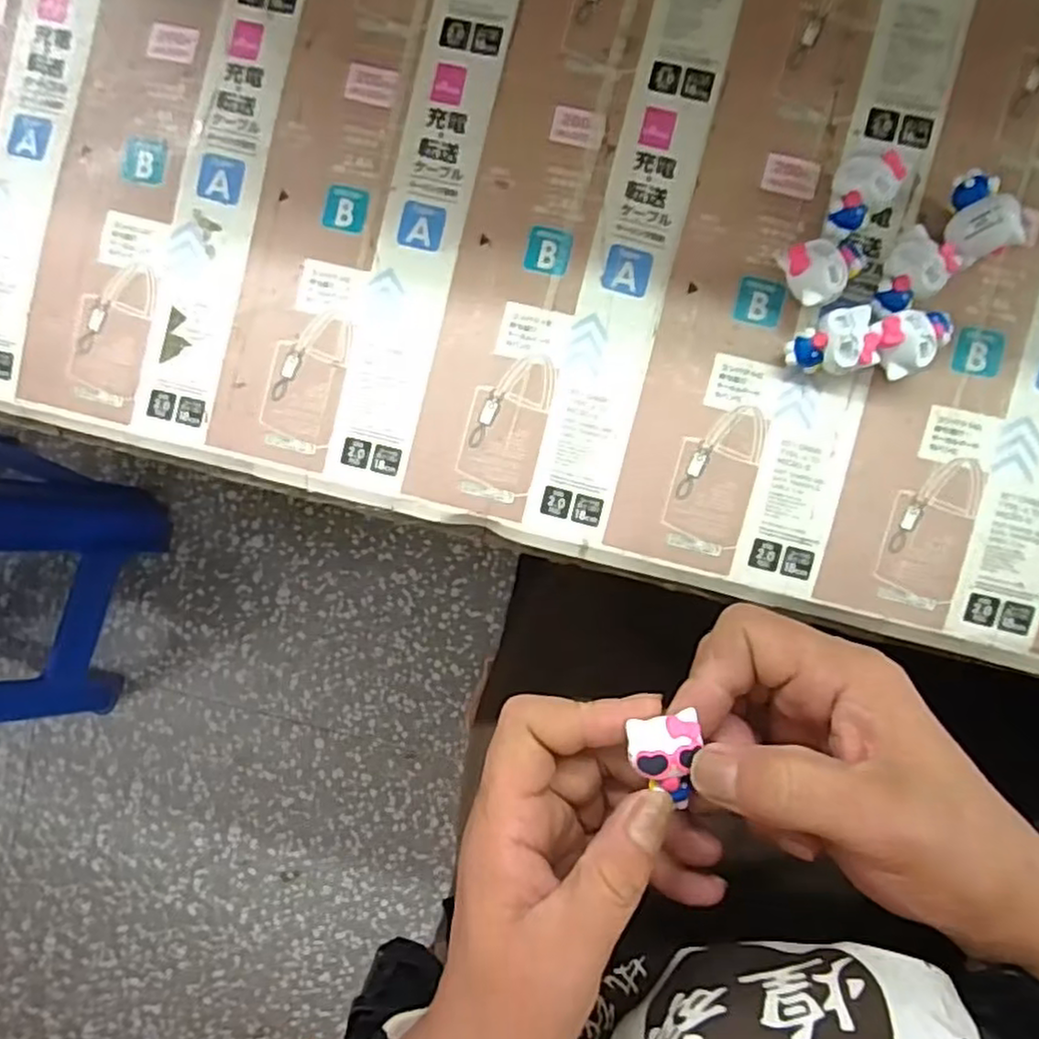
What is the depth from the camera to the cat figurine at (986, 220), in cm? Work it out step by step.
Edges: (970, 172), (969, 267)
Real span parallel to the image plane ≈ 4.0 cm
Span in pixels = √((970 - 969)² + (267 - 172)²) = 95 px
Focal length ≈ 700 px
Distance = focal length × real span / span in pixels = 700 × 4.0 / 95 = 29.5 cm
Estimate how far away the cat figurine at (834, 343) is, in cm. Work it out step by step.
Edges: (786, 344), (866, 344)
Real span parallel to the image plane ≈ 3.4 cm
Span in pixels = 866 - 786 = 80 px
Distance = focal length × real span / span in pixels = 700 × 3.4 / 80 = 29.8 cm
